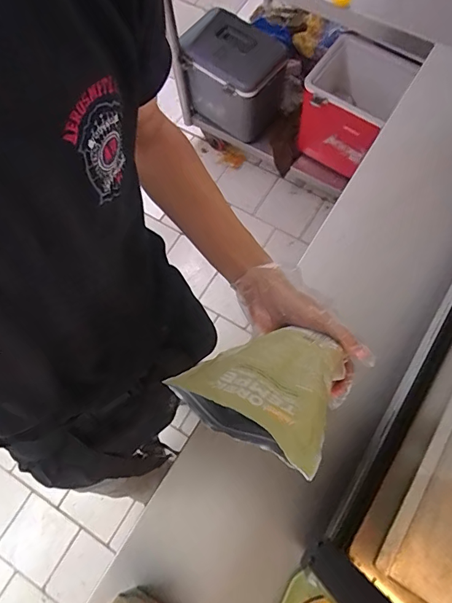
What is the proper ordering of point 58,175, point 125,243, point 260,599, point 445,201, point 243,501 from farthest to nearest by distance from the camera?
point 445,201, point 243,501, point 260,599, point 125,243, point 58,175

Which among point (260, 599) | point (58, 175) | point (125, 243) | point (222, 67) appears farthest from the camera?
point (222, 67)

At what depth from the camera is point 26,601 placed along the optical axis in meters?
1.346

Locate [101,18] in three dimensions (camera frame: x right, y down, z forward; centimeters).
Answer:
(-7.4, -16.6, 25.7)

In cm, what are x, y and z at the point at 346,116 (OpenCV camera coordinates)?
(38.1, -58.8, 138.9)

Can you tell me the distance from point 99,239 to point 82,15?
0.140 meters

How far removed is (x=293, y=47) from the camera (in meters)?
1.729

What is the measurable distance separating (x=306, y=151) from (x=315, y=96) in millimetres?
271

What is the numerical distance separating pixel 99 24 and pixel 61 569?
1.569 metres

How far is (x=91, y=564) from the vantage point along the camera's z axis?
1.370 m

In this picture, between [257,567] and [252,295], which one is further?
[257,567]

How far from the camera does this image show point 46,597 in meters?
1.356

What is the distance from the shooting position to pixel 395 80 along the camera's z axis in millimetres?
1322

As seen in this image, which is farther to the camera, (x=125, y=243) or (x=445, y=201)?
(x=445, y=201)

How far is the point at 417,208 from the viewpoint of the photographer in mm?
1016

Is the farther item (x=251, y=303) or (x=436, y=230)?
(x=436, y=230)

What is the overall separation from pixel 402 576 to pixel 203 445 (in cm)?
44.6

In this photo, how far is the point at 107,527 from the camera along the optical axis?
4.567 ft

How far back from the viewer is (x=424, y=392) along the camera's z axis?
0.544 meters

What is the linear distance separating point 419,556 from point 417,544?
11 millimetres

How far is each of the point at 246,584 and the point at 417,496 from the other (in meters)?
0.405

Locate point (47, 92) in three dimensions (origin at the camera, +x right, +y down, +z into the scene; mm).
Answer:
(-97, -114, 238)

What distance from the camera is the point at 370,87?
143.7 cm
